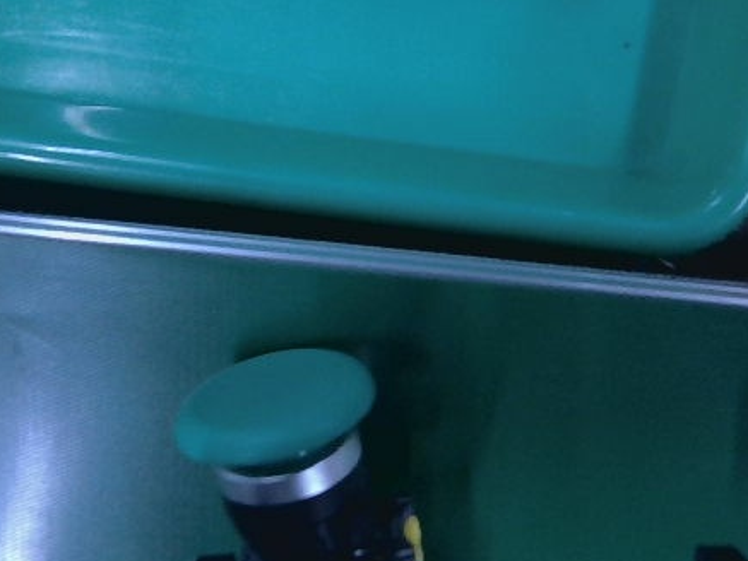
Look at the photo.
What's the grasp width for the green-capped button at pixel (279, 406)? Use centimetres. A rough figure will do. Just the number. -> 4
